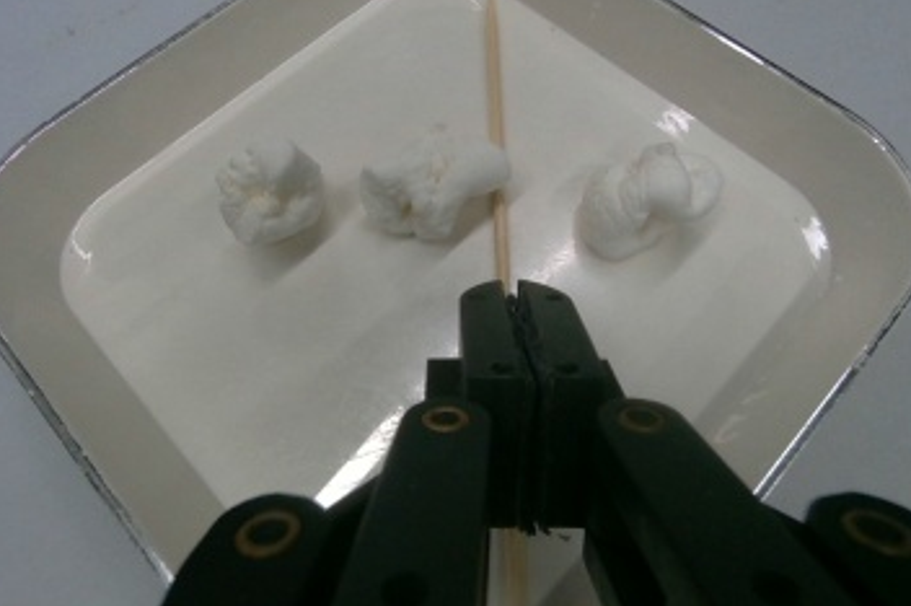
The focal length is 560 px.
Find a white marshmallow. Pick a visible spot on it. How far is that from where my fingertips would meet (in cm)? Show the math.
Where the fingertips would meet: at (501, 335), depth ≈ 11.4 cm
White marshmallow: at (273, 177), depth ≈ 11.0 cm
Ahead = object depth − fingertip depth = 11.0 − 11.4 = -0.4 cm
Right of the fingertips ≈ -4.5 cm
Down from the fingertips ≈ -3.1 cm
Straight-line distance = √(ahead² + right² + down²) = √((-0.4)² + (-4.5)² + (-3.1)²) = 5.5 cm
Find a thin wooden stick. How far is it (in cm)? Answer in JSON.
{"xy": [495, 123], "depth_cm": 13.8}
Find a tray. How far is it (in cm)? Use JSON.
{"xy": [218, 358], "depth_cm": 11.7}
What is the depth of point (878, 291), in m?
0.106
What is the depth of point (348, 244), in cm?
12.6
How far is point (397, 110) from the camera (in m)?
0.140
